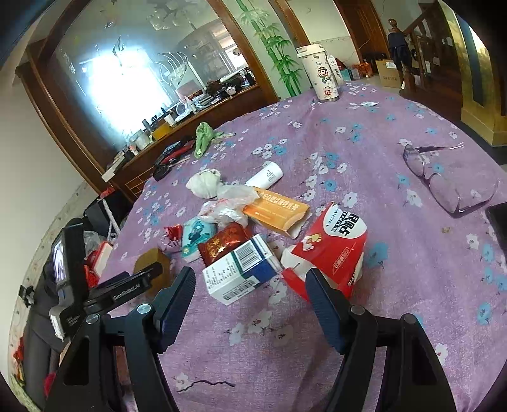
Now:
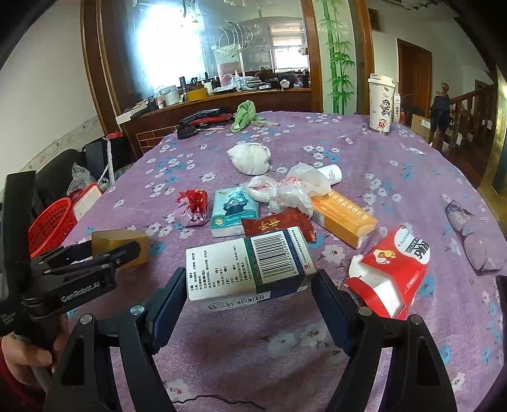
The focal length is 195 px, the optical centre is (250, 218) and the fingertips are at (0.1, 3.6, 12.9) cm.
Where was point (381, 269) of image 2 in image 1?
[306, 256]
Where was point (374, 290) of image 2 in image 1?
[301, 278]
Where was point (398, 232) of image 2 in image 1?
[328, 211]
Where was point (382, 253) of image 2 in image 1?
[310, 238]
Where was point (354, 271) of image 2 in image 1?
[286, 263]
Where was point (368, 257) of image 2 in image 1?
[298, 246]
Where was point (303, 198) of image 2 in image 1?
[231, 214]
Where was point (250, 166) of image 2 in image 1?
[206, 191]
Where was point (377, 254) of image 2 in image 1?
[306, 241]
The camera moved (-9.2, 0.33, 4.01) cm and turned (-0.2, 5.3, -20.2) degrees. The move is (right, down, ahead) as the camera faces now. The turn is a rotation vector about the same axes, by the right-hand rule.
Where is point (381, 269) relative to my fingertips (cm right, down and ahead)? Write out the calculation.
In image 1: (306, 256)
Lens distortion: too large to triangulate
Depth ≈ 13.3 cm
Right of the camera ≈ 11.2 cm
Down from the camera ≈ 4.3 cm
From the fingertips = (right, down, depth) − fingertips = (11.2, 4.3, 13.3) − (0.1, 3.6, 12.9) = (11.1, 0.7, 0.4) cm
Between the fingers? no
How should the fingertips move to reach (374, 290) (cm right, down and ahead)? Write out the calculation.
In image 1: (301, 278)
Lens distortion: too large to triangulate
Depth ≈ 12.8 cm
Right of the camera ≈ 10.2 cm
Down from the camera ≈ 5.9 cm
From the fingertips = (right, down, depth) − fingertips = (10.2, 5.9, 12.8) − (0.1, 3.6, 12.9) = (10.1, 2.3, -0.1) cm
Between the fingers? no
